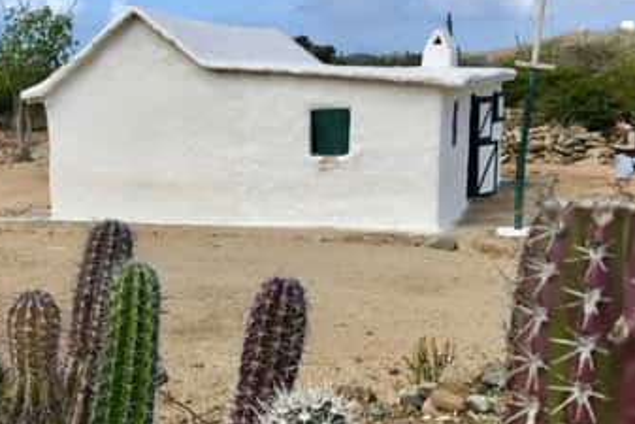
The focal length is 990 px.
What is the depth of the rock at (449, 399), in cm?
555.9
